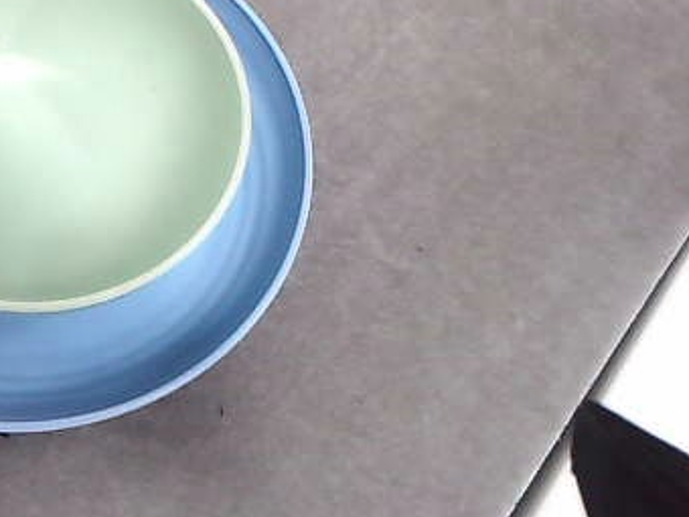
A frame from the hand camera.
In the gripper's forward direction, the gap from the tips to the bowl at column 29, row 108 measures 0.231 metres.
Measured sideways from the fingers, the position of the bowl at column 29, row 108 is 0.078 metres left.
